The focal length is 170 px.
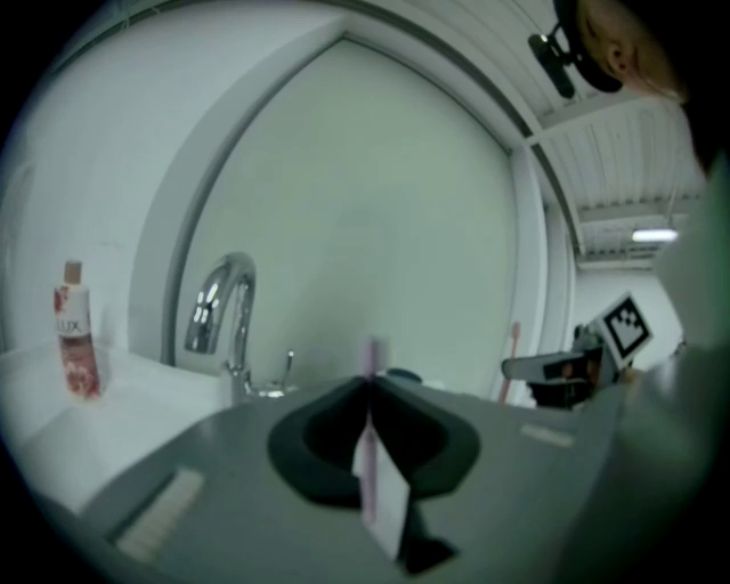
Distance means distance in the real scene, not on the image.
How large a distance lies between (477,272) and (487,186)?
560 mm

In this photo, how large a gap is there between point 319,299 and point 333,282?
59 millimetres

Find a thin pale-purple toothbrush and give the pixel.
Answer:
(371, 356)

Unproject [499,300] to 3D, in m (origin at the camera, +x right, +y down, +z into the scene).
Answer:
(0.749, 0.050, 0.825)

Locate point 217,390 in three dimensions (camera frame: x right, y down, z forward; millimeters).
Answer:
(-261, 175, 222)

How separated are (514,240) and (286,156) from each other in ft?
4.427

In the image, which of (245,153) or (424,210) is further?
(424,210)

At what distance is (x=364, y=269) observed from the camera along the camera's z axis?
0.497 metres

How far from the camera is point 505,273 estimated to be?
0.857m

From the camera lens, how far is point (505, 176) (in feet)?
3.026

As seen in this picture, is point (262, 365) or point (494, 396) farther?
point (494, 396)

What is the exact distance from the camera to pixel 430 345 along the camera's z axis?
612mm

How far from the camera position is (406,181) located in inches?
21.77

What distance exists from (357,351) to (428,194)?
62.6 centimetres

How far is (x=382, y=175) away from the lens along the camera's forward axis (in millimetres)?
514

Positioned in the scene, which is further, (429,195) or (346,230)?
(429,195)

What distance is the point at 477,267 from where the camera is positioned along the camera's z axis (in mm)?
722

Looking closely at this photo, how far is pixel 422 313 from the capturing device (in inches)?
23.18
